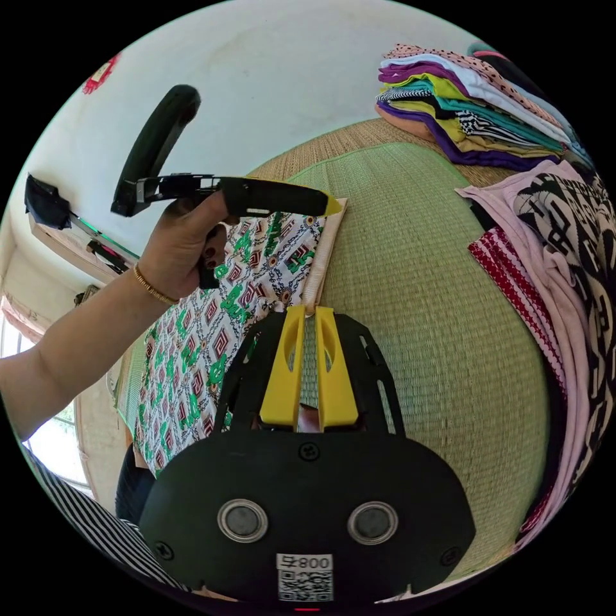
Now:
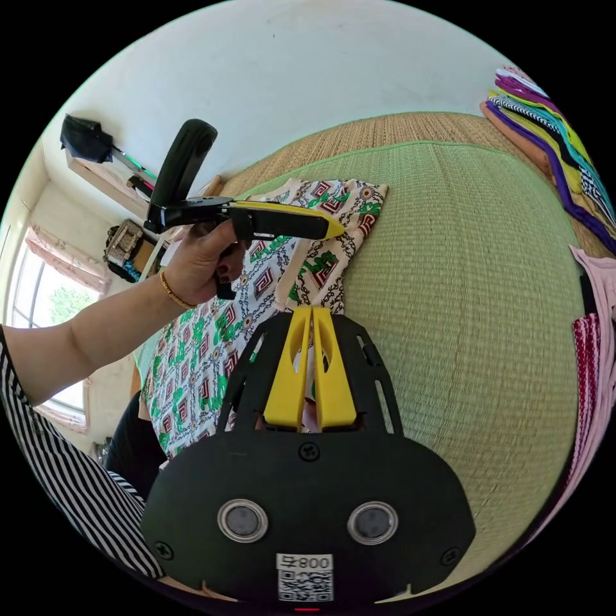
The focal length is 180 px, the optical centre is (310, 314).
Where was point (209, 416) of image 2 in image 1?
[188, 433]
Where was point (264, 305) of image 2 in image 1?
[213, 328]
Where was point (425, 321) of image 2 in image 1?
[318, 299]
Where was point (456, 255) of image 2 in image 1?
[337, 244]
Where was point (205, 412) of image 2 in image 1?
[185, 432]
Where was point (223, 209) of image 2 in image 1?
moved
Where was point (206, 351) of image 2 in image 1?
[178, 380]
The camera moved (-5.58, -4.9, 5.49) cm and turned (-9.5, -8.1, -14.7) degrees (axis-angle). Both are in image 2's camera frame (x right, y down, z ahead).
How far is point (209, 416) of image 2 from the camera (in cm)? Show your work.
In image 1: (188, 433)
Lens distortion: too large to triangulate
Depth ≈ 22.0 cm
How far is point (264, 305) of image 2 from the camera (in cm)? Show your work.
In image 1: (213, 328)
Lens distortion: too large to triangulate
Depth ≈ 24.4 cm
